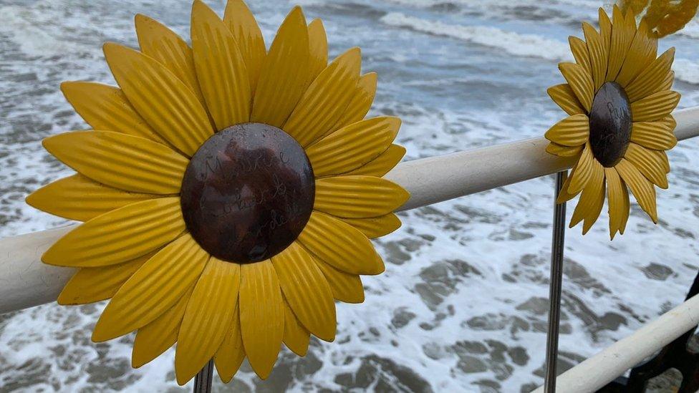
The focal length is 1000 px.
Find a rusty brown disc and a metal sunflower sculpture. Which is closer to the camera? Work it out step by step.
Rusty brown disc: at (248, 193), depth ~ 83.4 cm
Metal sunflower sculpture: at (614, 119), depth ~ 113.6 cm
Comparison: 83.4 < 113.6
Answer: rusty brown disc
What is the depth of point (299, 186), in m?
0.866
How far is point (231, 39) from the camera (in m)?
0.827
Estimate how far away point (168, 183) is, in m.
0.812
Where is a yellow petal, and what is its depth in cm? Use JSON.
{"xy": [120, 159], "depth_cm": 78.7}
